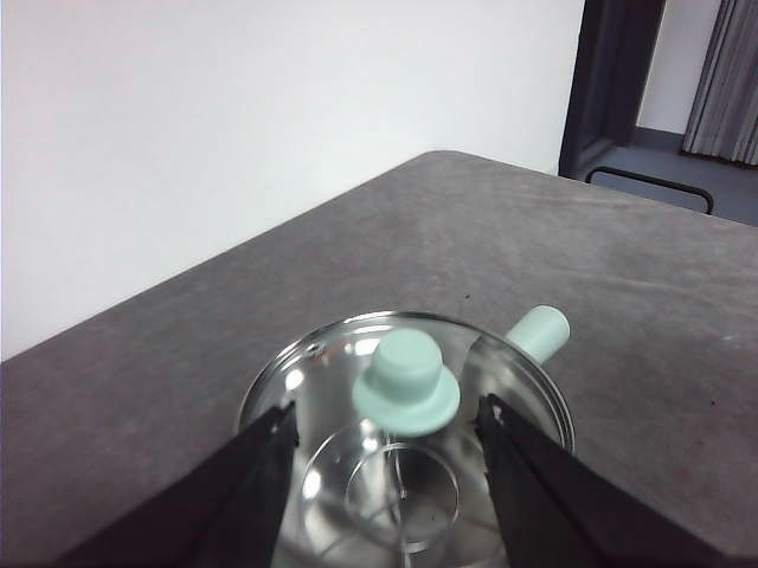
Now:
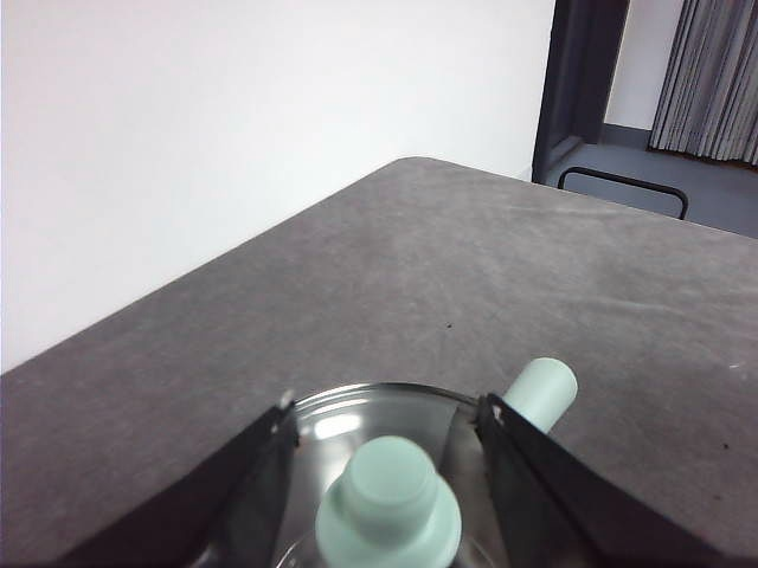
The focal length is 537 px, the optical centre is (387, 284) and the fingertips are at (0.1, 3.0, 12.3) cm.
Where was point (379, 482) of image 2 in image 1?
[401, 353]
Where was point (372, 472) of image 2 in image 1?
[396, 348]
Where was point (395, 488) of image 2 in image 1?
[412, 357]
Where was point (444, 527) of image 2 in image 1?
[447, 394]
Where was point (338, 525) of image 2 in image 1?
[369, 392]
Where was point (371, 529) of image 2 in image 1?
[393, 389]
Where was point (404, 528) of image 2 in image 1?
[417, 387]
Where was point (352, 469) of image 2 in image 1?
[380, 347]
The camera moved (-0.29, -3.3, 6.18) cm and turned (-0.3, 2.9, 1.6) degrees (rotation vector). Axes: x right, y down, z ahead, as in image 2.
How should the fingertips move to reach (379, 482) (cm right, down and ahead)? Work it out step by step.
Match in image 1: (401, 353)
Lens distortion: small
Without the rotation = (401, 353) rotated by (0.3, -2.9, -1.6) degrees = (376, 350)
Disparity in y = 350 - 482 = -132 px
Pixels from centre = 350 - 284 = 66 px
Depth = (focal length * move down - pixels from centre * move ahead) / disparity = (537 * (-3.3) - 66 * 6.18) / (-132) = (-1772.1 - 407.88) / (-132) = -2179.98 / (-132) = 16.5 cm
Right of the camera = (x - centre x) * depth / focal length = (379 - 387) * 16.5 / 537 = -0.2 cm
Down from the camera = (y - centre y) * depth / focal length = (482 - 284) * 16.5 / 537 = 6.1 cm
Offset = (right, down, depth) - fingertips = (-0.2, 6.1, 16.5) - (0.1, 3.0, 12.3) = (-0.3, 3.1, 4.2) cm
Is that point where the fingertips would close? no
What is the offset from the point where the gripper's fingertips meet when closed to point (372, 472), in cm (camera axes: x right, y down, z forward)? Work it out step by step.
Match in image 1: (396, 348)
Lens distortion: small
Without the rotation = (396, 348) rotated by (0.3, -2.9, -1.6) degrees = (371, 345)
Disparity in y = 345 - 472 = -127 px
Pixels from centre = 345 - 284 = 61 px
Depth = (focal length * move down - pixels from centre * move ahead) / disparity = (537 * (-3.3) - 61 * 6.18) / (-127) = (-1772.1 - 376.98) / (-127) = -2149.08 / (-127) = 16.9 cm
Right of the camera = (x - centre x) * depth / focal length = (372 - 387) * 16.9 / 537 = -0.5 cm
Down from the camera = (y - centre y) * depth / focal length = (472 - 284) * 16.9 / 537 = 5.9 cm
Offset = (right, down, depth) - fingertips = (-0.5, 5.9, 16.9) - (0.1, 3.0, 12.3) = (-0.6, 2.9, 4.6) cm
Is that point where the fingertips would close? no
